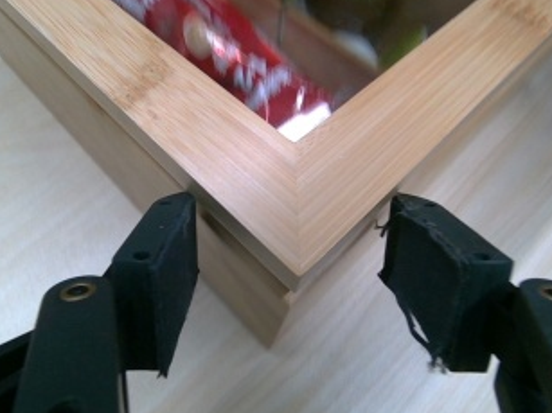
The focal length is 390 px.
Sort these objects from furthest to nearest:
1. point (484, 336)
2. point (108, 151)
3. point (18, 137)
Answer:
1. point (18, 137)
2. point (108, 151)
3. point (484, 336)

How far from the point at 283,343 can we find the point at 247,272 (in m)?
0.073

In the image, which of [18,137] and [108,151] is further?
[18,137]

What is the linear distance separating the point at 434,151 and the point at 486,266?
37 millimetres

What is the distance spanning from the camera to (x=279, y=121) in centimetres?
12.3

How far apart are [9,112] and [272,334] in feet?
0.612

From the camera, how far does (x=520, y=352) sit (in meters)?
0.065

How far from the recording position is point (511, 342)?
0.068 metres

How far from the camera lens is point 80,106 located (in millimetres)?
142

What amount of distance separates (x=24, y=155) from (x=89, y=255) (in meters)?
0.070

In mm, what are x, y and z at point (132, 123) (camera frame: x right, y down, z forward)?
(-35, -20, 93)

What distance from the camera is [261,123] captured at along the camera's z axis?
9.1 cm

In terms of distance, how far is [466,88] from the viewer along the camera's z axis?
10.0cm

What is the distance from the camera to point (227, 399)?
0.149 meters

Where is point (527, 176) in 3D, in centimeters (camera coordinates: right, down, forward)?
(13.3, -1.6, 21.1)

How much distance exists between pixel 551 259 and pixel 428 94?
13.9cm

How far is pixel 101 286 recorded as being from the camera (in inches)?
2.54

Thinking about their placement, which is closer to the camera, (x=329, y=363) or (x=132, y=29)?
(x=132, y=29)

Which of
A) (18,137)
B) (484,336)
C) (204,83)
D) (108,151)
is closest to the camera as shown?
(484,336)

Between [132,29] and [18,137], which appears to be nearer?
[132,29]

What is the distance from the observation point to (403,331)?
0.167 meters

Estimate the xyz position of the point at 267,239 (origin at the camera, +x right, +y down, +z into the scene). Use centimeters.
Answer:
(-0.2, 0.7, 8.3)

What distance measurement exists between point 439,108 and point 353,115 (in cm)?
2.2
